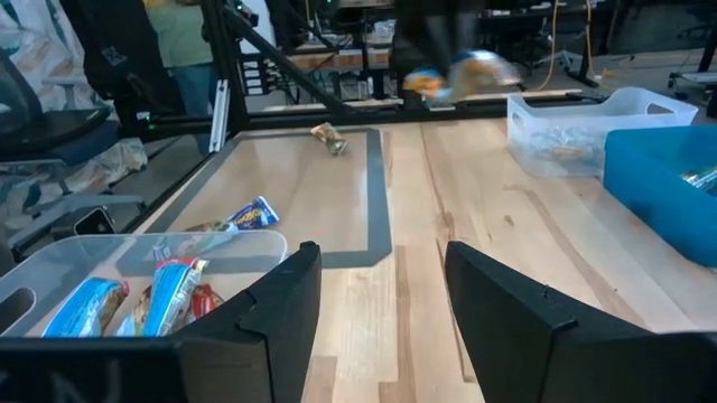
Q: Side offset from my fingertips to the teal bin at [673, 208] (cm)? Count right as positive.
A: 28.3
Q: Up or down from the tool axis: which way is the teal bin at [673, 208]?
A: down
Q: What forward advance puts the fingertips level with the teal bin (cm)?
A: 21.5
